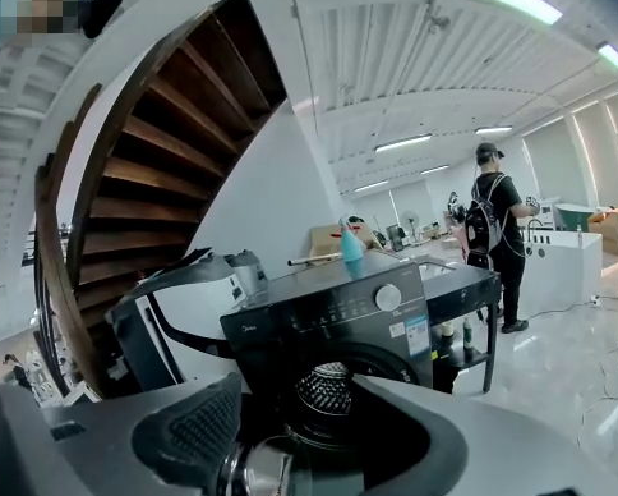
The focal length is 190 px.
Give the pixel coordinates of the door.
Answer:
(263, 491)

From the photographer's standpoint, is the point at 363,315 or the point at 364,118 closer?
the point at 363,315

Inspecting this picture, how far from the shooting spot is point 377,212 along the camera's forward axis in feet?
20.20

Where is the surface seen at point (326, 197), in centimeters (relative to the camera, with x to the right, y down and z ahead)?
(17.8, -51.8, 198.6)

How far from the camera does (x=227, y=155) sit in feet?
5.95

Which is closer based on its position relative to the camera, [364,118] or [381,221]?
[364,118]

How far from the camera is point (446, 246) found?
481.2 centimetres

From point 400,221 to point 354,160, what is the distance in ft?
9.15

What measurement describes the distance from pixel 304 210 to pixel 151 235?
58.74 inches

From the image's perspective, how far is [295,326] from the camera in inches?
19.02

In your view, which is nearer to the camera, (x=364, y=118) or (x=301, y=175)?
(x=301, y=175)

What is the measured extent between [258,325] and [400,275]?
405mm

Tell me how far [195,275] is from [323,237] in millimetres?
1259

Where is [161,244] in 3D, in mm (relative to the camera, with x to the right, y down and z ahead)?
(-1379, -77, 1530)

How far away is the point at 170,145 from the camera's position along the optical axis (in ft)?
3.68

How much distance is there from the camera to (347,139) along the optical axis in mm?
3537

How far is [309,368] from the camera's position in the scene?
0.49 meters

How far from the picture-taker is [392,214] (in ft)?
20.30
